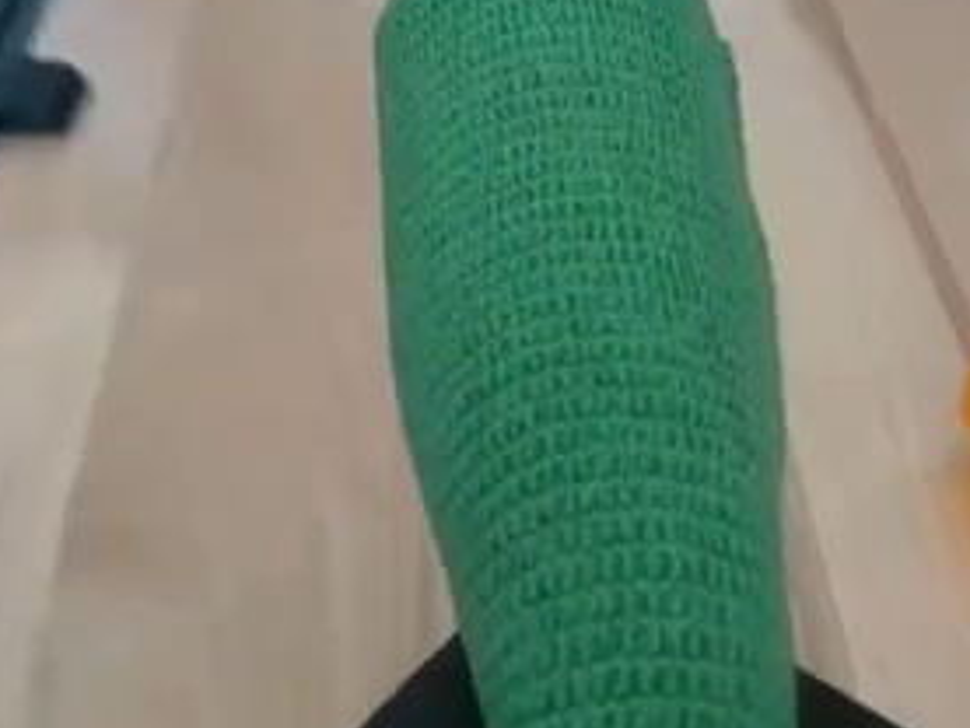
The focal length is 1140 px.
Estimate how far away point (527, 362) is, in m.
0.086
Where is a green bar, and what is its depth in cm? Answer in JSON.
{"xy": [593, 397], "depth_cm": 8.4}
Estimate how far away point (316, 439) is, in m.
0.229
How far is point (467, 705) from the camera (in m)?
0.084
